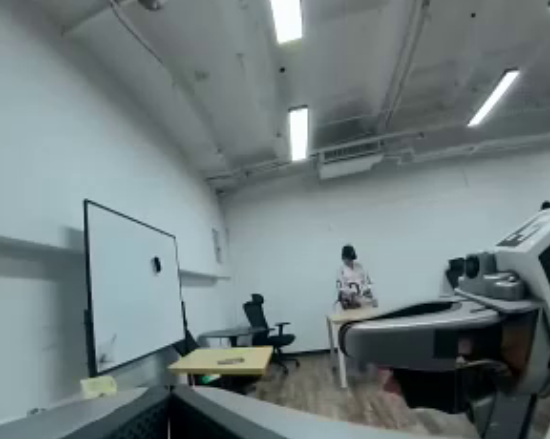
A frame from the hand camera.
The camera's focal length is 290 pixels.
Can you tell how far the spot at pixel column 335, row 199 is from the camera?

5567 mm.

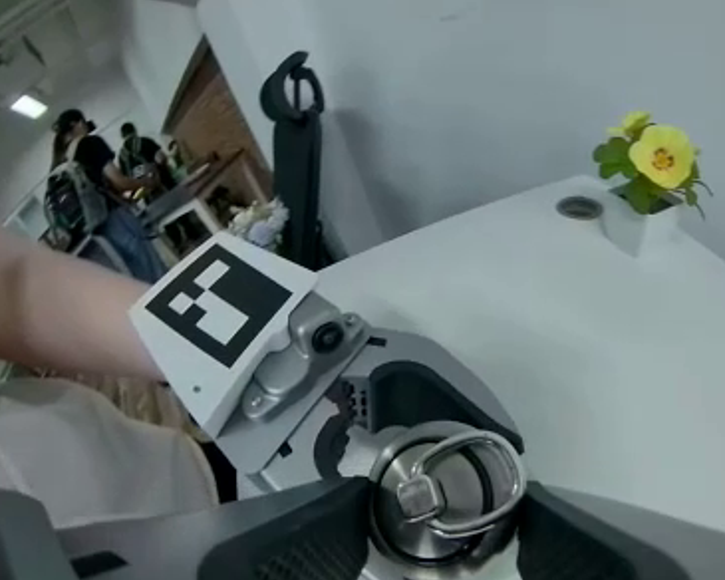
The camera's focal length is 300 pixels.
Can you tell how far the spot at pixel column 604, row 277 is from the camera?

260 mm.

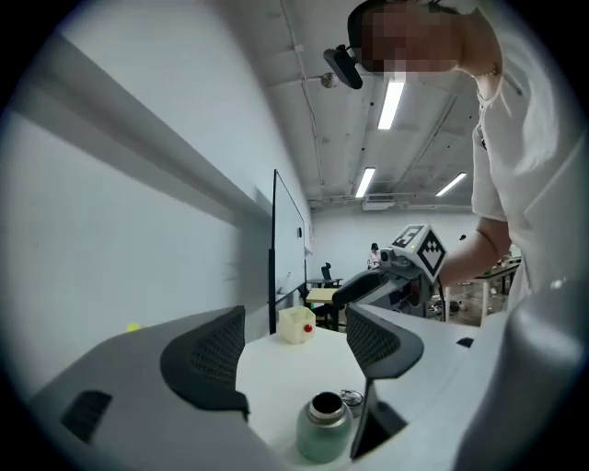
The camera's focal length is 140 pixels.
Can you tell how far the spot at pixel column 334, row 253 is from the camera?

4856 mm.

